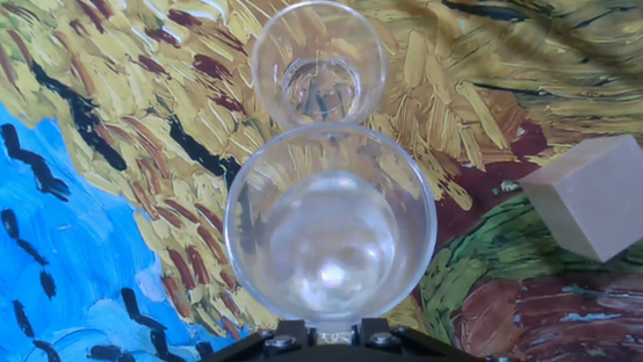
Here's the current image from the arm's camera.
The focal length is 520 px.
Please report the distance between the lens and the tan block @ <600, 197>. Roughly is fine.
32cm
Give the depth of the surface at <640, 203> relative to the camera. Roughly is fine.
32cm
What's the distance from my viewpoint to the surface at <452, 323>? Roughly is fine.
38cm
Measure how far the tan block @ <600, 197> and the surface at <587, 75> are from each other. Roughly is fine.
10cm
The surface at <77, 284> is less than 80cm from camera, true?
yep
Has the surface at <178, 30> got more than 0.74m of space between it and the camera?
nope
